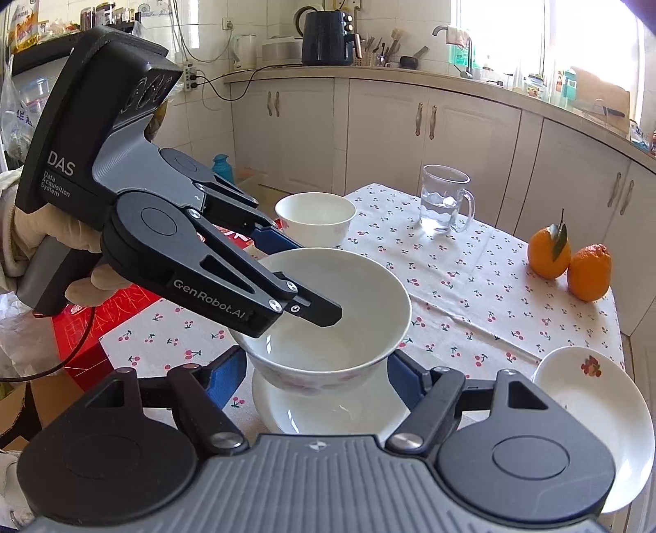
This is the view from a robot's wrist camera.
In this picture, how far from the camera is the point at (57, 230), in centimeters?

About 10.0 centimeters.

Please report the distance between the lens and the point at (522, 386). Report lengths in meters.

About 0.071 meters.

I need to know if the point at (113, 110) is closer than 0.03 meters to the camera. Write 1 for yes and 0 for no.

0

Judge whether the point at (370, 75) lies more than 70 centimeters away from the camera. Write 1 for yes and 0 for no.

1

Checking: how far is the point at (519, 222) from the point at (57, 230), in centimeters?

About 130.4 centimeters.

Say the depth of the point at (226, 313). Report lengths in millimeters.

About 119 millimeters.

